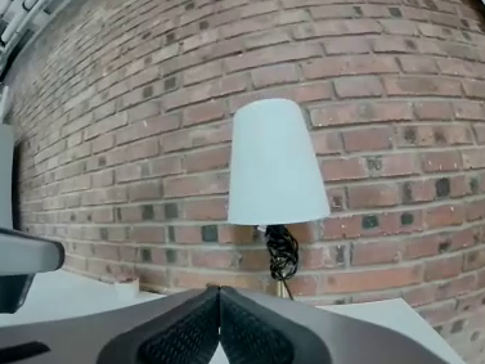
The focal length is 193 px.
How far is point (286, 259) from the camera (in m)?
0.288
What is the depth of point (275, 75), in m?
0.405
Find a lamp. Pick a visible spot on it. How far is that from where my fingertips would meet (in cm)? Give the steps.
Where the fingertips would meet: pixel (206, 281), depth ≈ 10.7 cm
Lamp: pixel (277, 164), depth ≈ 24.2 cm
Forward = object depth - fingertip depth = 24.2 - 10.7 = 13.5 cm
Right of the fingertips ≈ 8.3 cm
Down from the fingertips ≈ -8.6 cm
Straight-line distance = sqrt(forward^2 + right^2 + down^2) = sqrt(13.5^2 + 8.3^2 + (-8.6)^2) = 18.0 cm
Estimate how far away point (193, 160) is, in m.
0.468
